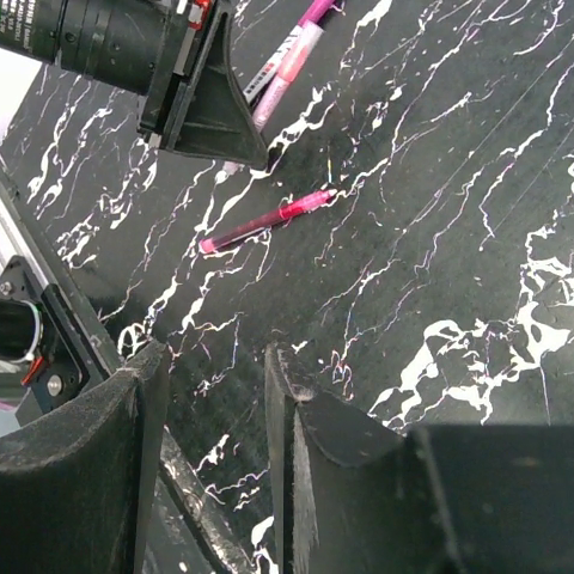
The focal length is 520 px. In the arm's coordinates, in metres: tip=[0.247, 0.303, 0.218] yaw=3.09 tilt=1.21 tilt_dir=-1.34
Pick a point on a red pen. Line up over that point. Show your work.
Red pen: pixel (319, 197)
Spot straight below the gripper: (428, 386)
Gap right in the picture ≈ -0.059 m
Gap up in the picture ≈ 0.132 m
Picture right, in the arm's axes = (cos(yaw), sin(yaw)) = (cos(3.09), sin(3.09)) = (-0.999, 0.052)
Picture up, in the arm's axes = (-sin(yaw), cos(yaw)) = (-0.052, -0.999)
Move = gap right × picture right + gap up × picture up = -0.059 × (-0.999, 0.052) + 0.132 × (-0.052, -0.999) = (0.052, -0.135) m
Goal = tip + move = (0.247, 0.303) + (0.052, -0.135) = (0.299, 0.168) m
Distance to move = √(0.052² + (-0.135)²) = 0.145 m
Lined up before the move (within 0.02 m)? 0.145 ≥ 0.02, so no
